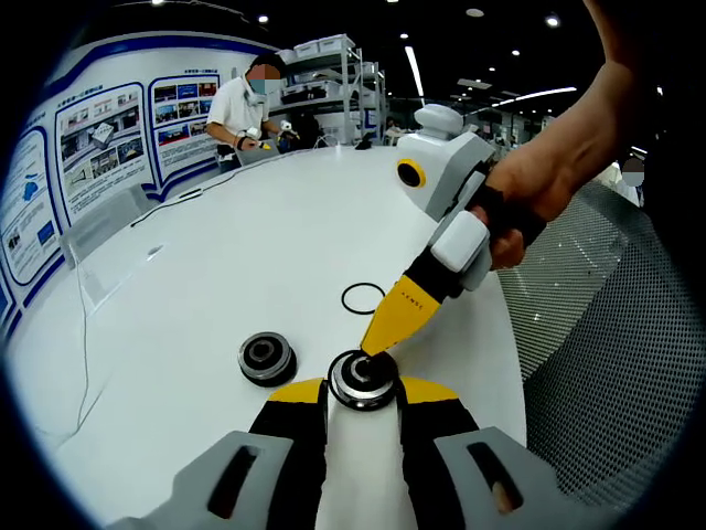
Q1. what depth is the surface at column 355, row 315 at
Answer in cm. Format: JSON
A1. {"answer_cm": 20.8}

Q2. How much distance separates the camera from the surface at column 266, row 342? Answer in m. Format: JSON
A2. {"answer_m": 0.158}

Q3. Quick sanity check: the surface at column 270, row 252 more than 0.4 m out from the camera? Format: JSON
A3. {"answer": false}

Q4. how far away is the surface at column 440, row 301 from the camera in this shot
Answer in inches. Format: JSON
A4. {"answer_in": 4.8}

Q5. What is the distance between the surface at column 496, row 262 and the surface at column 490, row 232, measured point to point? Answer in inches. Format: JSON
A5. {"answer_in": 1.2}

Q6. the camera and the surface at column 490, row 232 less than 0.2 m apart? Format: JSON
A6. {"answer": true}

